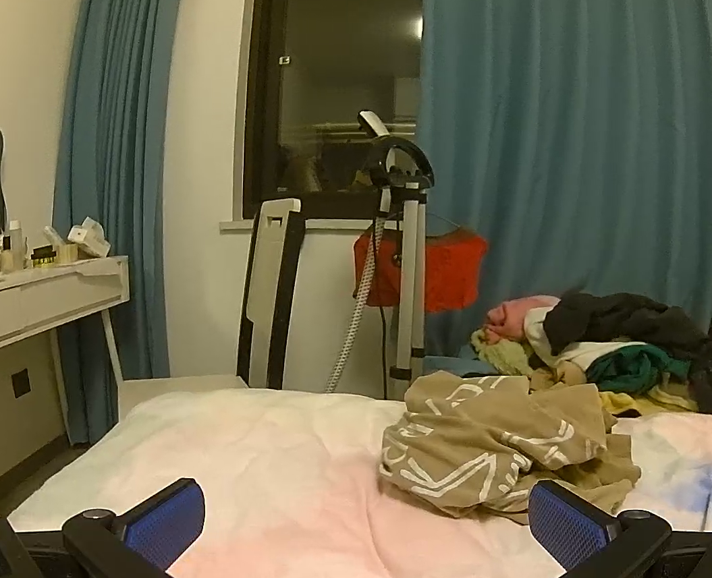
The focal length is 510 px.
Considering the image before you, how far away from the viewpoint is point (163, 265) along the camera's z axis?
5.980 ft

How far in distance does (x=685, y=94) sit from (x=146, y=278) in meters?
2.022

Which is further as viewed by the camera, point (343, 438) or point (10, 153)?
point (10, 153)

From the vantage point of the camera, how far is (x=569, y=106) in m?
1.479

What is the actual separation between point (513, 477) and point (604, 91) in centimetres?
150.0

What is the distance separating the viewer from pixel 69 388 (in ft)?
5.706

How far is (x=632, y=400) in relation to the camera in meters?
1.088

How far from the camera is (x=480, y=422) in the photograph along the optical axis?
1.458 ft

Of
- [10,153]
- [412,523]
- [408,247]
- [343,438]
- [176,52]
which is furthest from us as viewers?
[176,52]

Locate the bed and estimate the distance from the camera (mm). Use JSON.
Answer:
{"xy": [262, 487], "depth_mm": 461}

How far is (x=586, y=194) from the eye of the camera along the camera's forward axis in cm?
151.9

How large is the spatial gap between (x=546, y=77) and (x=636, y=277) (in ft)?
2.375

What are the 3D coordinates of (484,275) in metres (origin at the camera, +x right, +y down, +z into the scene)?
(0.413, -0.049, 1.602)

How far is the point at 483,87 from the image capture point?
1481 mm

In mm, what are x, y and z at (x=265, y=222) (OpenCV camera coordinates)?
(-248, -188, 1384)

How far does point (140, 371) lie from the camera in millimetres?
1768

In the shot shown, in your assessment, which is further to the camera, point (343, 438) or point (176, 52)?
point (176, 52)

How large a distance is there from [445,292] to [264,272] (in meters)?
0.473
